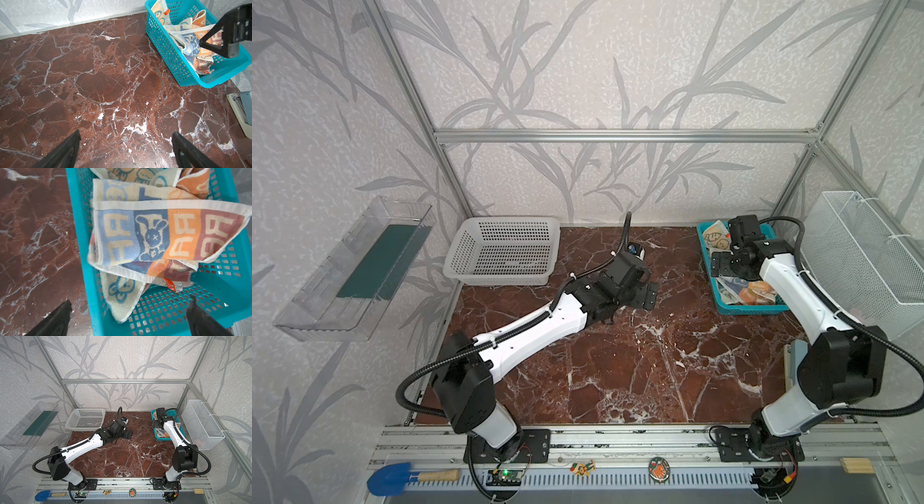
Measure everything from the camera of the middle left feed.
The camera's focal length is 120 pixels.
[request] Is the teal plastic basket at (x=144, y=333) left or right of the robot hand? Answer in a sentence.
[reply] In the photo, the teal plastic basket at (x=144, y=333) is found to the right of the gripper.
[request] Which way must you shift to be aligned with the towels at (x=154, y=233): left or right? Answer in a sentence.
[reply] The lateral correction needed for the towels at (x=154, y=233) is to the right.
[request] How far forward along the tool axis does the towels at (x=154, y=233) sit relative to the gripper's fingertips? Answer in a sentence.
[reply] The towels at (x=154, y=233) lies ahead of the gripper tips, along the gripper axis, by 12.3 cm.
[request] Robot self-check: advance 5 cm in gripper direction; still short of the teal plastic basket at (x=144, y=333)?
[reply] no
